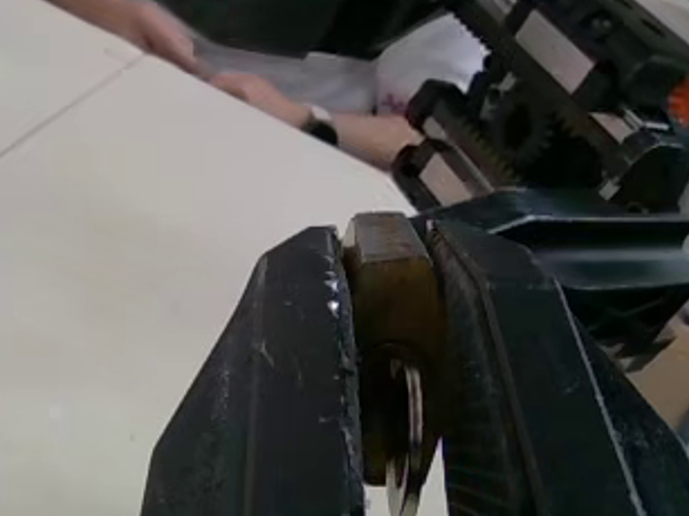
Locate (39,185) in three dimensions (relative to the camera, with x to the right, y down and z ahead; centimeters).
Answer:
(-16.1, -3.8, 46.0)

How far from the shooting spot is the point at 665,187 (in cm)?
16.2

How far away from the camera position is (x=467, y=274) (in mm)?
83

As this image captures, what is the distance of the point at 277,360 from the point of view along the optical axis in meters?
0.071

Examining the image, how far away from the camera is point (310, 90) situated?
967 mm

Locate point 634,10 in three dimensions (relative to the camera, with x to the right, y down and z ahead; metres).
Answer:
(0.053, -0.046, 0.162)

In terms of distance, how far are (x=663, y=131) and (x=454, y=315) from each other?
0.305 feet

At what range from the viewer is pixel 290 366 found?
71 mm

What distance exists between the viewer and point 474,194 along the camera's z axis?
18.4 centimetres

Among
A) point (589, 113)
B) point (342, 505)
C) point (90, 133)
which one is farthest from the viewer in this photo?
point (90, 133)

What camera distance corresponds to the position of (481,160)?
0.179 metres

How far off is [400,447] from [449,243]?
0.021 metres

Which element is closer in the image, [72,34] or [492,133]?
[492,133]

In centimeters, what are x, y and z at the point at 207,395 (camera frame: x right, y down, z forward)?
(-1.1, 1.1, 7.1)

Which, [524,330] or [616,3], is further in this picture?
[616,3]

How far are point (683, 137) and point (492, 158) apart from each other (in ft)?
0.116

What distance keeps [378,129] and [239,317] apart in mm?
797

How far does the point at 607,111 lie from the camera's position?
0.519 ft

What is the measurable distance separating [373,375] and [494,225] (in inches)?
1.89

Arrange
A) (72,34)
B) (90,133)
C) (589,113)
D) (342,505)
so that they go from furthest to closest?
(72,34) > (90,133) > (589,113) > (342,505)

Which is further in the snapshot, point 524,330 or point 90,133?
point 90,133

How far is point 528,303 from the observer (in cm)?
7.8
